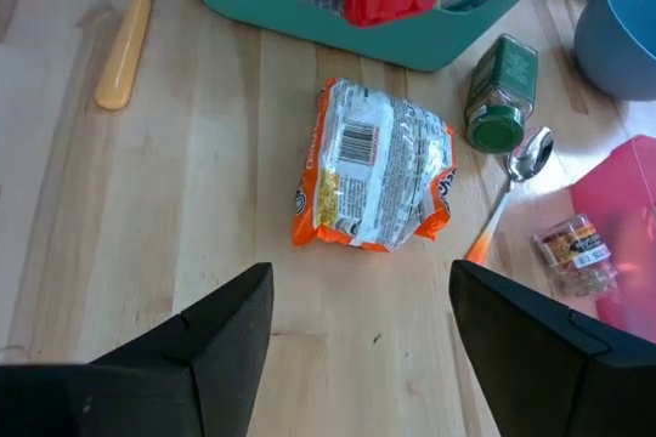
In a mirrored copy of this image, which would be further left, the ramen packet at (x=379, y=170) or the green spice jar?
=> the green spice jar
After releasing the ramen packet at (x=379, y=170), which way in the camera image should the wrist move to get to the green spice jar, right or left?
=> right
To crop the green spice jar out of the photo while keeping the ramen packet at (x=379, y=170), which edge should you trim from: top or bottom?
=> top
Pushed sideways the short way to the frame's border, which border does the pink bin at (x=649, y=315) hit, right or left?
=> right
